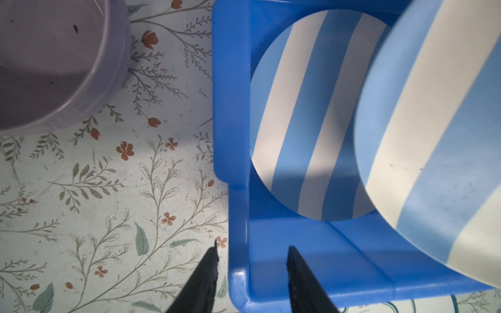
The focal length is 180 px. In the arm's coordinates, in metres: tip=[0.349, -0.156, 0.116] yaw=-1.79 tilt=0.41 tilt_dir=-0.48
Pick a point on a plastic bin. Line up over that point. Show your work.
Plastic bin: at (368, 266)
Going straight down, the gripper lands at: (247, 250)
Error right in the image ≈ 0.091 m
Error up in the image ≈ -0.027 m
Image right, in the arm's axes = (cos(yaw), sin(yaw)) = (cos(-1.79), sin(-1.79)) = (-0.217, -0.976)
Image up, in the arm's axes = (-sin(yaw), cos(yaw)) = (0.976, -0.217)
Move = error right · image right + error up · image up = 0.091 · (-0.217, -0.976) + (-0.027) · (0.976, -0.217) = (-0.046, -0.083) m
Target = tip + move = (0.349, -0.156) + (-0.046, -0.083) = (0.303, -0.239) m
Distance to move = √((-0.046)² + (-0.083)²) = 0.095 m
Lined up before moving (within 0.02 m)? 0.095 ≥ 0.02, so no
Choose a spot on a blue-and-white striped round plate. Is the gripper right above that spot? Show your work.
Blue-and-white striped round plate: at (308, 76)
Going straight down, the gripper lands at: (247, 250)
Error right in the image ≈ 0.075 m
Error up in the image ≈ 0.123 m
Image right, in the arm's axes = (cos(yaw), sin(yaw)) = (cos(-1.79), sin(-1.79)) = (-0.217, -0.976)
Image up, in the arm's axes = (-sin(yaw), cos(yaw)) = (0.976, -0.217)
Move = error right · image right + error up · image up = 0.075 · (-0.217, -0.976) + 0.123 · (0.976, -0.217) = (0.104, -0.100) m
Target = tip + move = (0.349, -0.156) + (0.104, -0.100) = (0.453, -0.256) m
Distance to move = √(0.104² + (-0.100)²) = 0.144 m
Lined up (within 0.02 m)? 0.144 ≥ 0.02, so no
